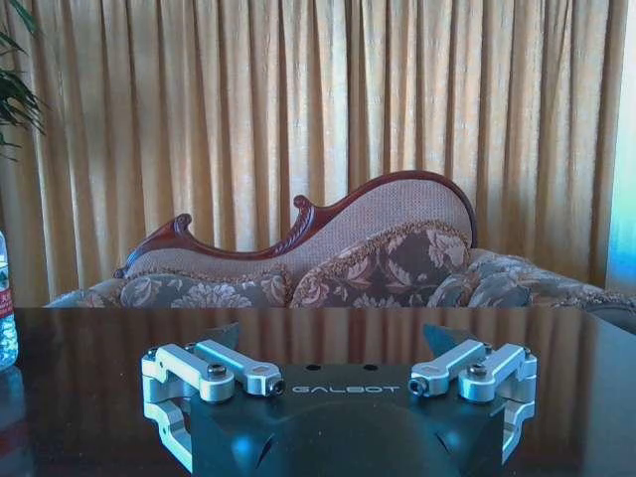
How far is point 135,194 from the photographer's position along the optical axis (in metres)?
2.366

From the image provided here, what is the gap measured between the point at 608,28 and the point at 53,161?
329.3 centimetres

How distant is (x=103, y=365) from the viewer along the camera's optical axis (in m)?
0.445

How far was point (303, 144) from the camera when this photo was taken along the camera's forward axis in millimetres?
2264

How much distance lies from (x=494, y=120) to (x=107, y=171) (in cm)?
231.9

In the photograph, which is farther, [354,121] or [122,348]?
[354,121]

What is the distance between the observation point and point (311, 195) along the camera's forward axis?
2.308 metres

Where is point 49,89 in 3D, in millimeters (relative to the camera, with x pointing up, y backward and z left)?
(894, -2266, 1563)

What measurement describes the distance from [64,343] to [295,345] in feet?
1.015

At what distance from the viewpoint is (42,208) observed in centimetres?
233.7

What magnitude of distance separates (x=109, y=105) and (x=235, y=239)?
1.079 meters

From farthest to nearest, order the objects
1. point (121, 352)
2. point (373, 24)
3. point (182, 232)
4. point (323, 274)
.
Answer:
1. point (373, 24)
2. point (182, 232)
3. point (323, 274)
4. point (121, 352)

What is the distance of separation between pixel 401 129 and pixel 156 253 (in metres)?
1.522

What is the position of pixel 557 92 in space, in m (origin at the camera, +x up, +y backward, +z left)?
(0.863, -2.236, -1.412)

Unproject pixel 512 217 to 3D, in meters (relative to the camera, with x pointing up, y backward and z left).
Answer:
(0.147, -2.337, -1.194)

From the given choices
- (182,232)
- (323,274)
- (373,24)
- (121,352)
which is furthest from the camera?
(373,24)

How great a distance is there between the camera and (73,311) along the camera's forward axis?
2.108 feet

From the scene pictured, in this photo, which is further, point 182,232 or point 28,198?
point 28,198

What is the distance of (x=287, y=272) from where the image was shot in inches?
66.00

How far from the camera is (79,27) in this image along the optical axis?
87.36 inches

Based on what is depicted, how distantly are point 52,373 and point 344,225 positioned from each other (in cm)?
142.9

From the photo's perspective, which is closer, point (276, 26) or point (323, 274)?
point (323, 274)

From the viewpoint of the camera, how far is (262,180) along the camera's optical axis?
91.59 inches
